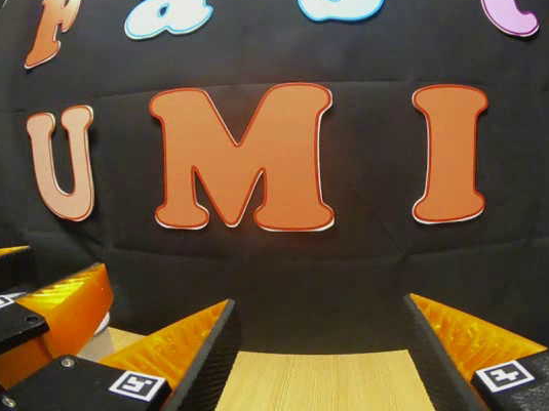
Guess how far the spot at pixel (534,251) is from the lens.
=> 57.7 centimetres
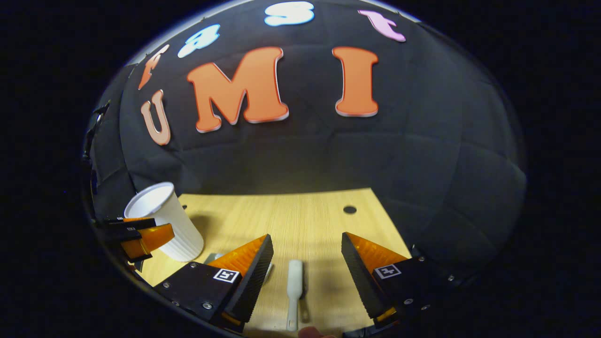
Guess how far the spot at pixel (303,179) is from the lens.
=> 49.9 centimetres
